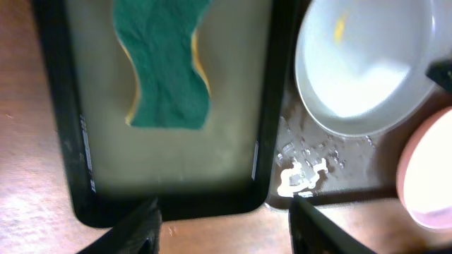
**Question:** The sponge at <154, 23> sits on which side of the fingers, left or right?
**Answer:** Left

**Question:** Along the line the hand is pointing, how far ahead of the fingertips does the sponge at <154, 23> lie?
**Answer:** 11.8 centimeters

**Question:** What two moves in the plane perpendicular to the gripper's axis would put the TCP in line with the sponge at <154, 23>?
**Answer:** 5.4 centimeters left, 6.7 centimeters up

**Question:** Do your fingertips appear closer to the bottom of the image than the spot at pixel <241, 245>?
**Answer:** No

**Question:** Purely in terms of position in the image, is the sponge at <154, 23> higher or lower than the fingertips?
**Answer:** Higher

